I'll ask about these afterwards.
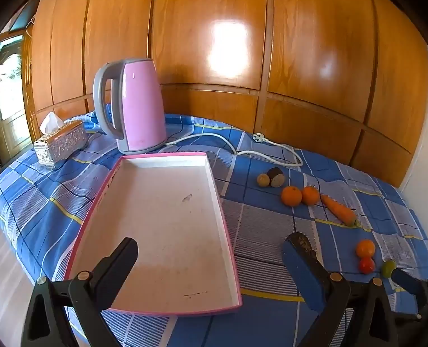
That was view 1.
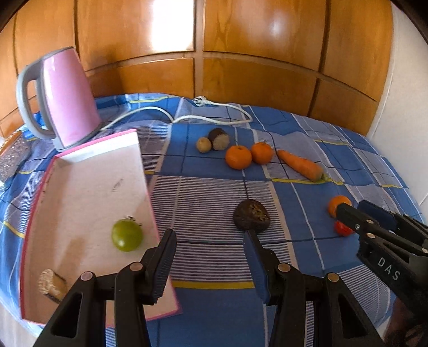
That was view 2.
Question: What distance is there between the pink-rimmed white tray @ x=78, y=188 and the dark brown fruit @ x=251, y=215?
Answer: Looks like 0.254 m.

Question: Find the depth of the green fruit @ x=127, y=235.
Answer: 0.139 m or so.

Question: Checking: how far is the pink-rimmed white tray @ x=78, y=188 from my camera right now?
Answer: Roughly 0.208 m from the viewpoint.

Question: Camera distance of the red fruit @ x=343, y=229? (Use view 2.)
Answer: Looks like 0.172 m.

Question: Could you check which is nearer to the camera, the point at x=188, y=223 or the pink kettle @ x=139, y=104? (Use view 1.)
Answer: I'd say the point at x=188, y=223.

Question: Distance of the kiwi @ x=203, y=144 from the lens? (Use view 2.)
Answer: Roughly 0.289 m from the viewpoint.

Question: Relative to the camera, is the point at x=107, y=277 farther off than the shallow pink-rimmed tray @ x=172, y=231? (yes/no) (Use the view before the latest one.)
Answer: no

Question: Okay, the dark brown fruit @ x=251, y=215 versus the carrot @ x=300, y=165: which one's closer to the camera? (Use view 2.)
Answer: The dark brown fruit, by the look of it.

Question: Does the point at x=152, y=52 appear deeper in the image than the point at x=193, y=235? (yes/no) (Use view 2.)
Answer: yes

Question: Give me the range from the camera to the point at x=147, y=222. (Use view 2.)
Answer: It's 0.180 m away.

